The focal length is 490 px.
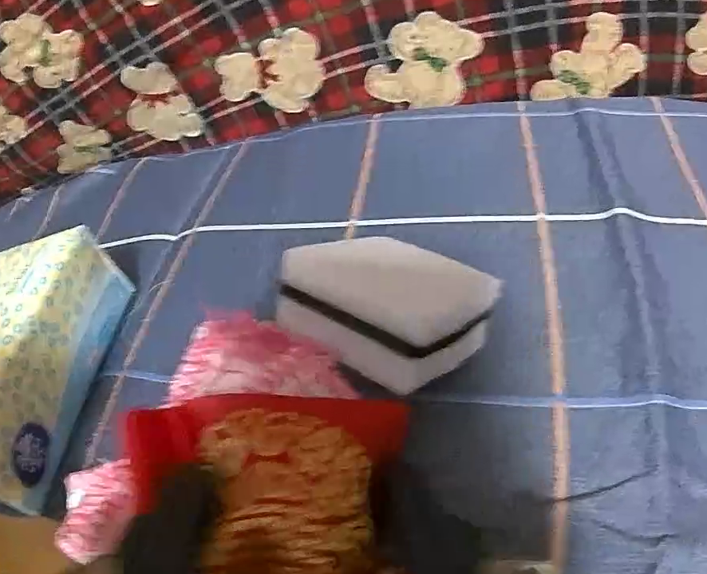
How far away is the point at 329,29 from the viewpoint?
268mm

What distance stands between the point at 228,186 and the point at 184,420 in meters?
0.21

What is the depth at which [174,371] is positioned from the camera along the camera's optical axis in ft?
0.65

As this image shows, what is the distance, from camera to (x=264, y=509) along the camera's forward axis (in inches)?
3.46

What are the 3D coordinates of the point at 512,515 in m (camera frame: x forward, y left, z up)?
(0.129, -0.049, -0.066)

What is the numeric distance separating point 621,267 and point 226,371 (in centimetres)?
15.7

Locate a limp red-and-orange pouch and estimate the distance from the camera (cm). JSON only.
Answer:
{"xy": [290, 502], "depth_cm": 9.0}

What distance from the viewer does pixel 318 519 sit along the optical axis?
0.296 ft

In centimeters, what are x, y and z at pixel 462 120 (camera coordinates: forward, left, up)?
(27.6, -6.6, 9.9)

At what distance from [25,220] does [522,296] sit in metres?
0.40

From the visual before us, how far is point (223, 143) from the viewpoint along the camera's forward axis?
0.34 metres

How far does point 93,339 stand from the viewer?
20.7 centimetres

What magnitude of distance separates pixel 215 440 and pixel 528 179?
19.6 cm

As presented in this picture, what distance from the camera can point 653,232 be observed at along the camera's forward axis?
189mm

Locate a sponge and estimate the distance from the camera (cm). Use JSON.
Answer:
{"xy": [390, 311], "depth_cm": 13.1}

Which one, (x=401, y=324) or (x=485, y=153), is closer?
(x=401, y=324)

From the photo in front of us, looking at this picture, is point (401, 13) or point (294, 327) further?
point (401, 13)

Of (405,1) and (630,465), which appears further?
(405,1)

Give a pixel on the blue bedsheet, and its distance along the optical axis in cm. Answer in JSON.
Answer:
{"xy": [689, 295], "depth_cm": 16.3}

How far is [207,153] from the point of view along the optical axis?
1.069 ft
